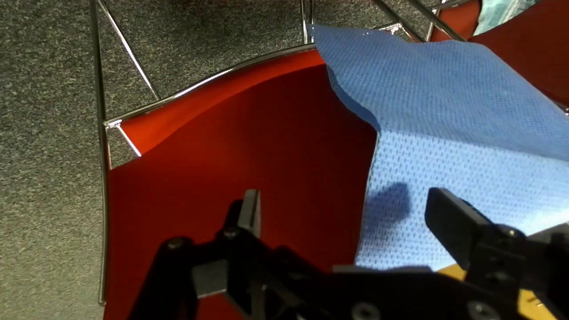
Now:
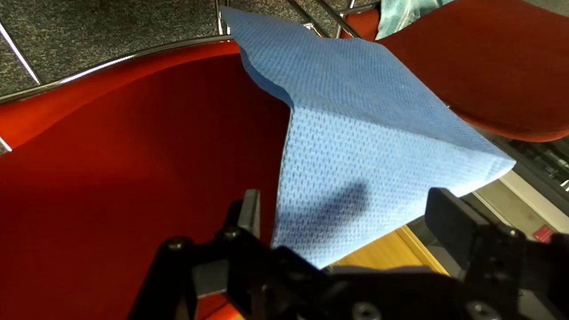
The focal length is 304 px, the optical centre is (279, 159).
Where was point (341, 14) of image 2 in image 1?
[434, 10]
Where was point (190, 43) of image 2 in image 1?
[279, 54]
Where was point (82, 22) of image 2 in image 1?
[186, 38]
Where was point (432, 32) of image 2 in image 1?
[549, 21]
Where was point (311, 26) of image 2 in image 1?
[399, 26]
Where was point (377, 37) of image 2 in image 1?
[476, 31]
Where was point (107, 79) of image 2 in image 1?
[209, 92]
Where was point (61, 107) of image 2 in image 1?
[174, 118]
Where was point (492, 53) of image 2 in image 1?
out of view
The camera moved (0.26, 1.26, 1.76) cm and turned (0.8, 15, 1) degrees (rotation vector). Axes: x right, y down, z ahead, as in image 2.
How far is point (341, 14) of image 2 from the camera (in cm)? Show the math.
In image 1: (434, 10)
Lens distortion: small
Without the rotation = (434, 10) rotated by (-0.8, -15, -1) degrees = (341, 26)
Disparity in y = 26 - 14 = 12 px
Pixels from centre = 26 - 159 = -133 px
Depth = (focal length * move down - pixels from centre * move ahead) / disparity = (304 * 1.26 - (-133) * 1.76) / 12 = (383.04 - (-234.08)) / 12 = 617.12 / 12 = 51.4 cm
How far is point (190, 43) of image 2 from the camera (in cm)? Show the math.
In image 1: (279, 54)
Lens distortion: small
Without the rotation = (279, 54) rotated by (-0.8, -15, -1) degrees = (196, 56)
Disparity in y = 56 - 43 = 13 px
Pixels from centre = 56 - 159 = -103 px
Depth = (focal length * move down - pixels from centre * move ahead) / disparity = (304 * 1.26 - (-103) * 1.76) / 13 = (383.04 - (-181.28)) / 13 = 564.32 / 13 = 43.4 cm
